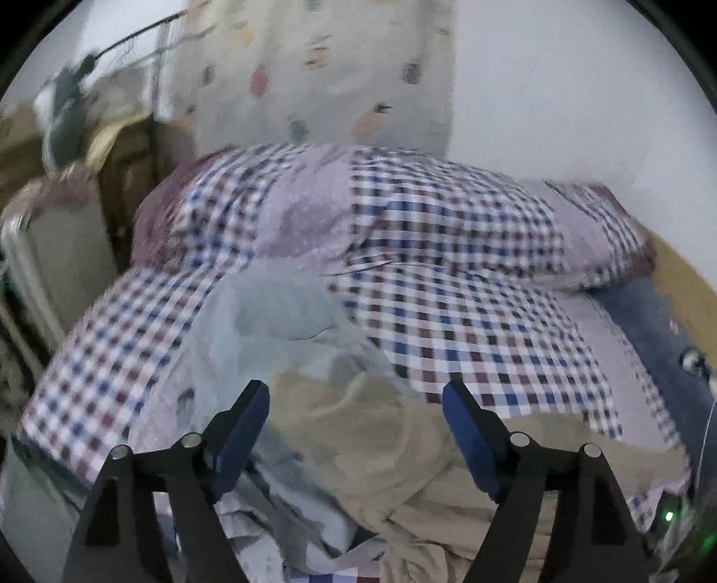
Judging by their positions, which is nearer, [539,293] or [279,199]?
[279,199]

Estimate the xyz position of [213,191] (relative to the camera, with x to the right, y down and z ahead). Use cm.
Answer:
(-35.0, -30.1, 59.0)

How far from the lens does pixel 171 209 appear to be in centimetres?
58.4

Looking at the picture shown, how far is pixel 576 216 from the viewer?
2.188 feet

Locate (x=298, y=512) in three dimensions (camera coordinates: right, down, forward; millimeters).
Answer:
(-60, 221, 240)

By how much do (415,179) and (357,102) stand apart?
0.502 metres

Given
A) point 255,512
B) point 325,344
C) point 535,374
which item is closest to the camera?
point 255,512

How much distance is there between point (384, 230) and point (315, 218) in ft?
0.544

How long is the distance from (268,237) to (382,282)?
290 millimetres

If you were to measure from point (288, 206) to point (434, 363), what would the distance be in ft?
1.555

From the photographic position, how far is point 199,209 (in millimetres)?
576

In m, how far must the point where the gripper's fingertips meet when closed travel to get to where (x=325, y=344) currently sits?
0.264

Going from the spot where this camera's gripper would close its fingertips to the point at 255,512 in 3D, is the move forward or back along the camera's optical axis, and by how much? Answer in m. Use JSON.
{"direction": "forward", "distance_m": 0.070}

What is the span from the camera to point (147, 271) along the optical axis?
0.573 metres

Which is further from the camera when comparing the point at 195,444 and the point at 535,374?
the point at 535,374

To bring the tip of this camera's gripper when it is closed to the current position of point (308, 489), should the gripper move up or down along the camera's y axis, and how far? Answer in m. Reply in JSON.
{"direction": "down", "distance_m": 0.162}

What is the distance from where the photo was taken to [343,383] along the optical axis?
33.7 centimetres

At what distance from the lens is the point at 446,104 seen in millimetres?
807

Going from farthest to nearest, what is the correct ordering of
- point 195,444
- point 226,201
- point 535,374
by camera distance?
point 226,201, point 535,374, point 195,444

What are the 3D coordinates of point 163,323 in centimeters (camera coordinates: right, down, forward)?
(-38.2, 2.5, 46.5)

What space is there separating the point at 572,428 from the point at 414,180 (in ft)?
2.245

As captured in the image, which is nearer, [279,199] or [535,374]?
[535,374]

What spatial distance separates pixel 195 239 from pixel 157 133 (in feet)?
2.683

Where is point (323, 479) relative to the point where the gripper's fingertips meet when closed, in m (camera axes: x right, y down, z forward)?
(-0.031, 0.146, 0.126)

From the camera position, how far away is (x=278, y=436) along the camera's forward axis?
0.255 meters

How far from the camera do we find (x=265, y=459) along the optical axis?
270mm

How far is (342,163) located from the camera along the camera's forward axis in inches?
25.81
